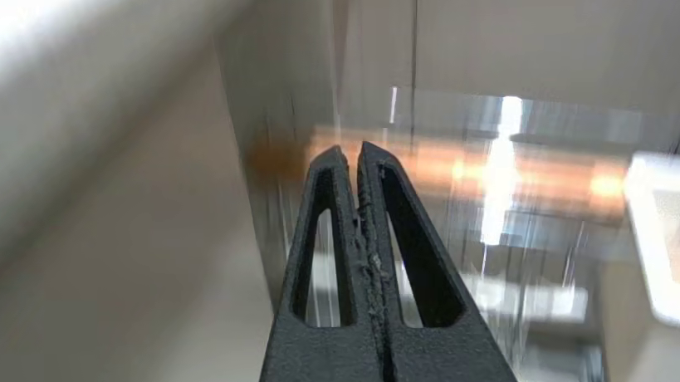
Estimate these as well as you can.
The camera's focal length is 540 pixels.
[request] Report the depth value at the blurred pull-out dish rack seen at (525, 175).
[reply] 19.7 in
[request] At what distance from the camera does the point at (5, 265) appear?
[reply] 6.4 in
[request] How far off is the point at (512, 188) from whoever took this picture?
[reply] 19.5 in
[request] From the camera, how far is the point at (669, 3)?
[reply] 22.1 in
[request] Need depth of the point at (497, 25) from the camera.
[reply] 24.1 in
[request] Looking at this photo, what's the depth of the point at (145, 156)?
[reply] 9.2 in
[request] How far into the scene is the point at (564, 94), counting from the camera?
[reply] 25.6 in
[request] Give me the direct distance from the blurred pull-out dish rack seen at (525, 175) to the point at (669, 3).
[reply] 9.9 in
